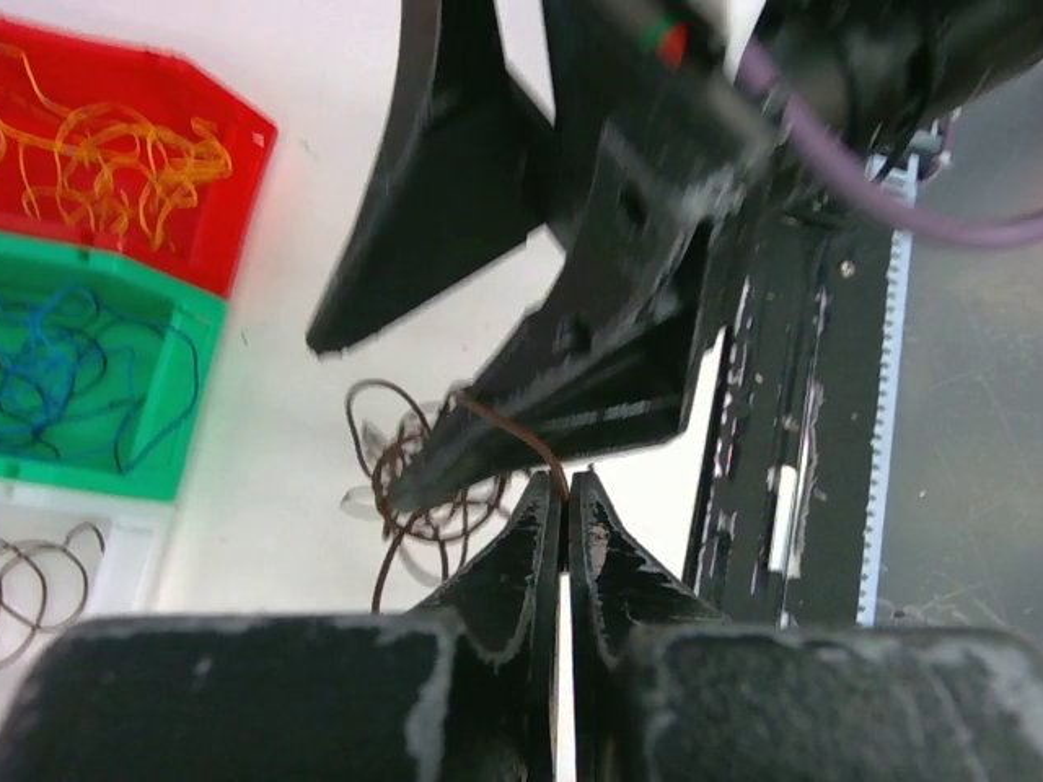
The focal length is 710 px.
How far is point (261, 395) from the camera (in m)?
0.437
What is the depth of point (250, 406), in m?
0.434
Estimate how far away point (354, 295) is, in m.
0.195
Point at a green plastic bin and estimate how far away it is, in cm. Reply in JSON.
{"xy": [110, 448], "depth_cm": 40.9}
